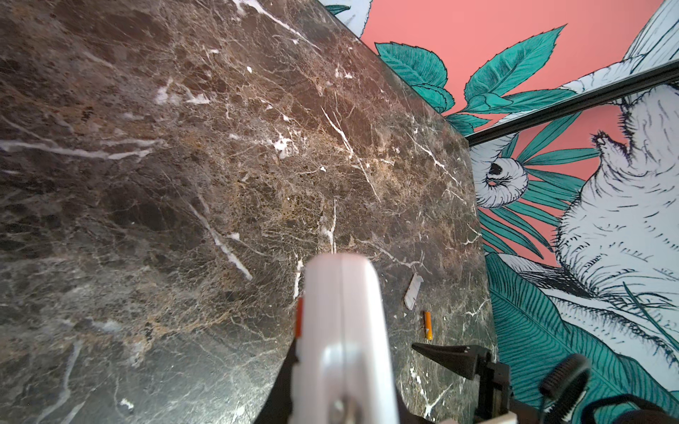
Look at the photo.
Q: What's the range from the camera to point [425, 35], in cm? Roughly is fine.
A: From where the picture was taken, point [425, 35] is about 48 centimetres away.
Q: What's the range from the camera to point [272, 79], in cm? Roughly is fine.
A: From where the picture was taken, point [272, 79] is about 29 centimetres away.
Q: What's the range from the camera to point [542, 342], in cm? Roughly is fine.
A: From where the picture was taken, point [542, 342] is about 65 centimetres away.
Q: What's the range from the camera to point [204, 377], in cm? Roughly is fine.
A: From where the picture was taken, point [204, 377] is about 19 centimetres away.
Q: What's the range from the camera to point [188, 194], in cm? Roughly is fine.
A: From where the picture was taken, point [188, 194] is about 21 centimetres away.
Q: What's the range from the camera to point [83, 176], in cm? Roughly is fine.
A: From where the picture was taken, point [83, 176] is about 16 centimetres away.
